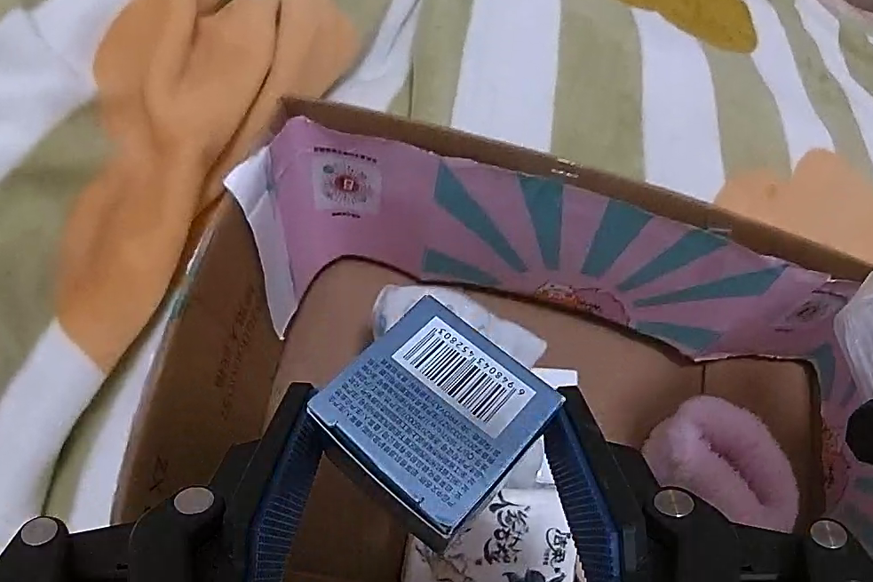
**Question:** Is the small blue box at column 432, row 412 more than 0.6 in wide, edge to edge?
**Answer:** yes

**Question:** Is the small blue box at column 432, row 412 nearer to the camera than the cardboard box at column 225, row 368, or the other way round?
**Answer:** the small blue box

